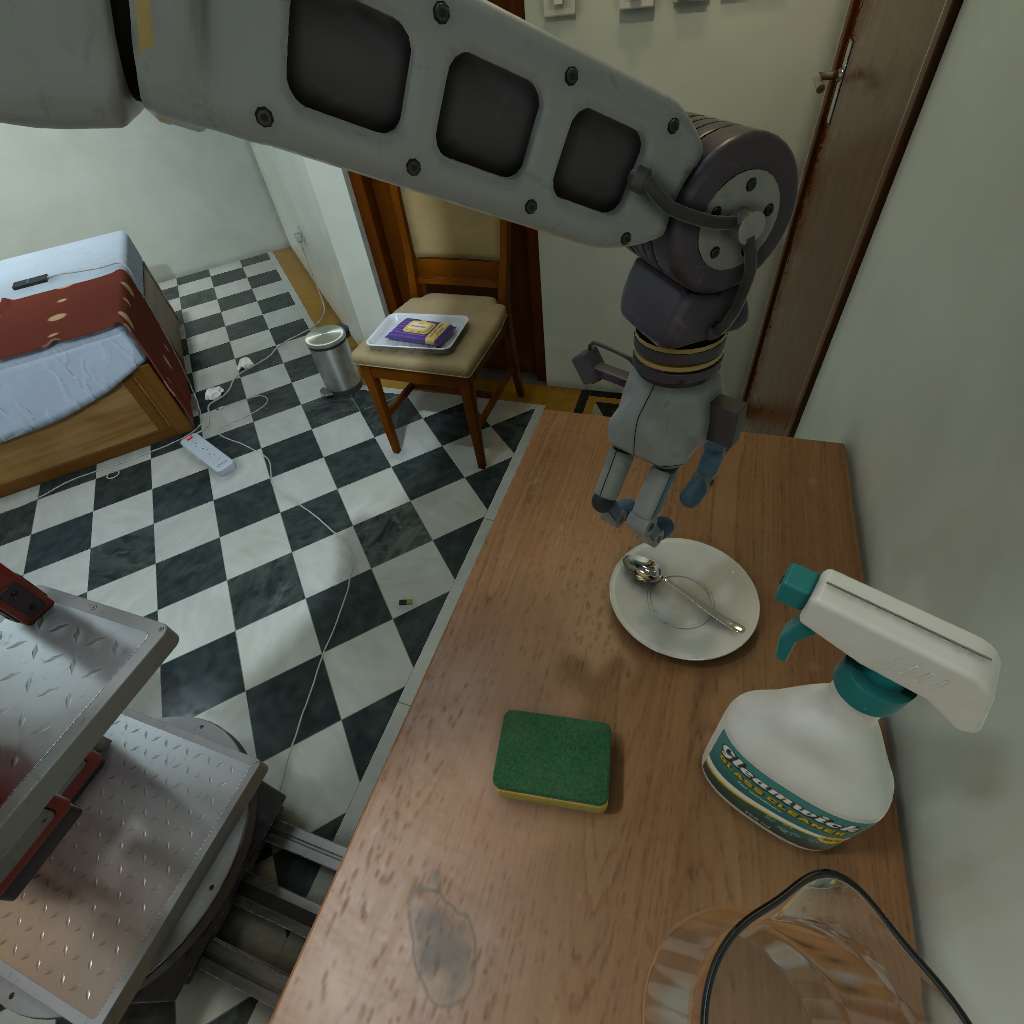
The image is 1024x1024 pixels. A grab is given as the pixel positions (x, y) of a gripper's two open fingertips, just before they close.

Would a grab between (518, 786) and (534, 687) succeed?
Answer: No

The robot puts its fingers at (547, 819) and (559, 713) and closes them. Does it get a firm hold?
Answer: Yes

